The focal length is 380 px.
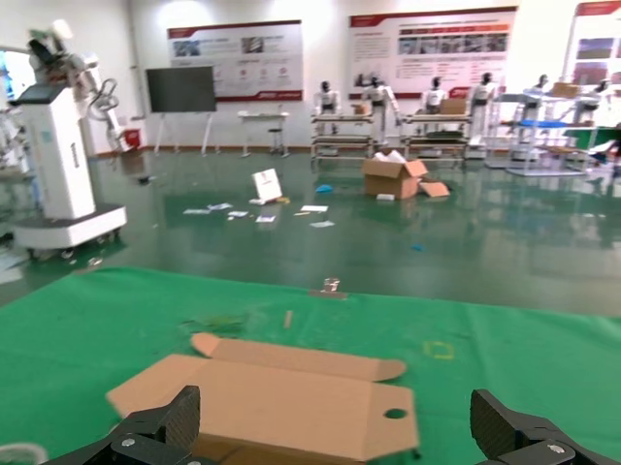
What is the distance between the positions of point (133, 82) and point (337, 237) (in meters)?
6.206

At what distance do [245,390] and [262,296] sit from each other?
0.275 meters

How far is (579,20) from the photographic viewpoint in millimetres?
5957

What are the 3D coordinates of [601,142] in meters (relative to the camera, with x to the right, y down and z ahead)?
(4.256, -1.361, 5.544)

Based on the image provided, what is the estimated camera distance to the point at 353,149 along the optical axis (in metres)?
6.734

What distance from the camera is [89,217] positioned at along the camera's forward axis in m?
2.796

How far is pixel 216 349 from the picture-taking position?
55.5cm

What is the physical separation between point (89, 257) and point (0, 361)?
2.662m

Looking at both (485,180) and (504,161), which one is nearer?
(485,180)

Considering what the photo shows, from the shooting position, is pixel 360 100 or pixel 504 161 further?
pixel 360 100

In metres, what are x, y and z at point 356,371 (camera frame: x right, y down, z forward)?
(0.059, 0.184, 0.510)

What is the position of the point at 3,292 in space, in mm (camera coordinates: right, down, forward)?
(-1890, 350, 2296)

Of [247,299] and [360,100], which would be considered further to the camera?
[360,100]

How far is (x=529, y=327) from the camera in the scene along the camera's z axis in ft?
1.983

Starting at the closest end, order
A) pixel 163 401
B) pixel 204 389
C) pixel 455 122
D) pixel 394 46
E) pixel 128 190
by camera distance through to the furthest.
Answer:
1. pixel 163 401
2. pixel 204 389
3. pixel 128 190
4. pixel 455 122
5. pixel 394 46

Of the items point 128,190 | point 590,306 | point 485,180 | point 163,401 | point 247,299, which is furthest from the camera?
point 485,180

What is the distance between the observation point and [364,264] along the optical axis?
112.34 inches

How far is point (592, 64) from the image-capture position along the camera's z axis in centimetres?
610.2

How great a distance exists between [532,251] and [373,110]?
4208mm

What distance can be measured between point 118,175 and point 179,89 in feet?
7.790

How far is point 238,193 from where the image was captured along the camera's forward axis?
480.7cm

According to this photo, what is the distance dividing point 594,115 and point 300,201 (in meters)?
4.908

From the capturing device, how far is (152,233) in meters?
3.424
